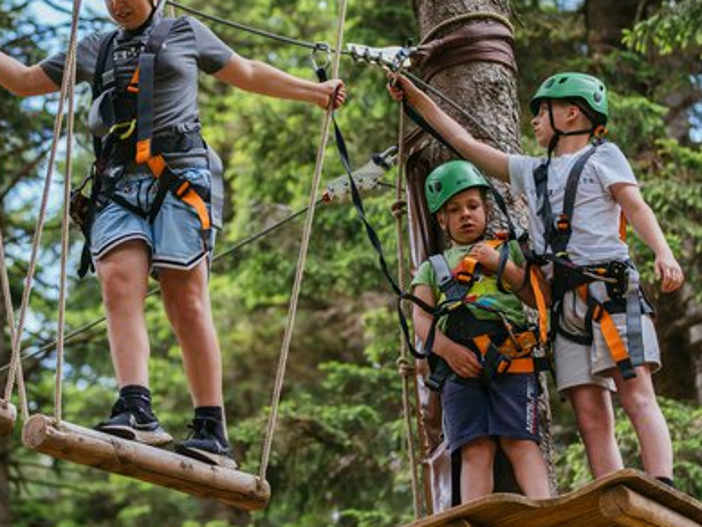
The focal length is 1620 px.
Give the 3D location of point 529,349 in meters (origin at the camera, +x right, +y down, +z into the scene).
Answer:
(0.61, 0.29, 5.59)

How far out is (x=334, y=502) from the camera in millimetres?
12727

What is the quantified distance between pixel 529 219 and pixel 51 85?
177 cm

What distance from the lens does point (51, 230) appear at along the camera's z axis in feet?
49.7

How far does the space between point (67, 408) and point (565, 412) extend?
6.69m

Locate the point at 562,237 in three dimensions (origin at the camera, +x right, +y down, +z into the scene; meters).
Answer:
(0.73, -0.09, 5.65)

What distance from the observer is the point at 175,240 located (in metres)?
5.43

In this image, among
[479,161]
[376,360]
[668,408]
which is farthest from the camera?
[376,360]

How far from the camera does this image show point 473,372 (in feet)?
18.2

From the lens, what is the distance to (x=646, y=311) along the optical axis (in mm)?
5548

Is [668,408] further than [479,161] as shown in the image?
Yes

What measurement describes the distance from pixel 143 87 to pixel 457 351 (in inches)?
55.0

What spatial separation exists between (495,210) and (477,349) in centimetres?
71

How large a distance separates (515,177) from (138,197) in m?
1.37

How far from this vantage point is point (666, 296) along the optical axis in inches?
434

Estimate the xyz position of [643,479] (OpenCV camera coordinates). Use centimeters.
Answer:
(84, 62, 470)

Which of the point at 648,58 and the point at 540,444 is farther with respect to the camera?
the point at 648,58

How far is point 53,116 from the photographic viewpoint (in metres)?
14.0

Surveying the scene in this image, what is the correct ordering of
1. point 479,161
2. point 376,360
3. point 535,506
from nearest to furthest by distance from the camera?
point 535,506
point 479,161
point 376,360

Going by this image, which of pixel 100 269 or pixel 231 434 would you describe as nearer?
pixel 100 269

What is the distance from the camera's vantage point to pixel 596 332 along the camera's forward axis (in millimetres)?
5499

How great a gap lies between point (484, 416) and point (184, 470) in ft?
3.55

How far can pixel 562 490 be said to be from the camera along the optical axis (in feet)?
33.4
